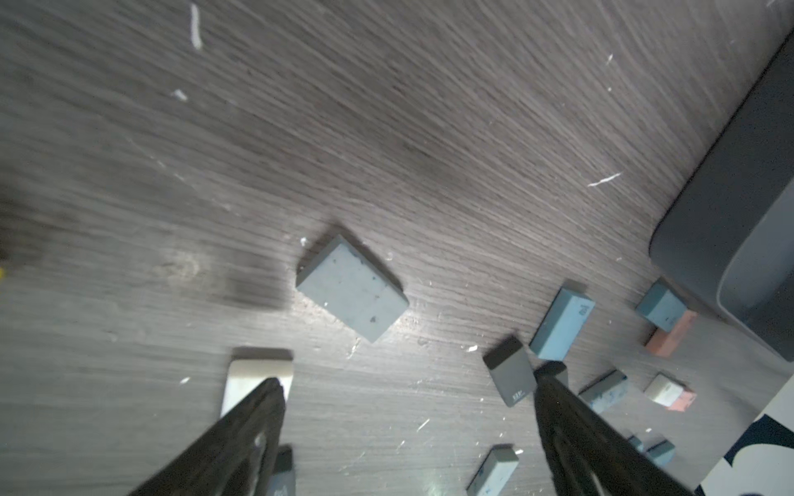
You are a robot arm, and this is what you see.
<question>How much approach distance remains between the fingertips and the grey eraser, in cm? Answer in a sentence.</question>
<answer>Along the tool axis, the grey eraser sits beyond the tool tip by 3.0 cm.</answer>
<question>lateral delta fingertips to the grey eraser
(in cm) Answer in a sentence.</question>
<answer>The side offset from the fingertips to the grey eraser works out to 2.1 cm to the left.</answer>
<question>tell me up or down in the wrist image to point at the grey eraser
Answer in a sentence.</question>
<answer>Aiming the end effector at the grey eraser requires, in the camera image, a move up.</answer>
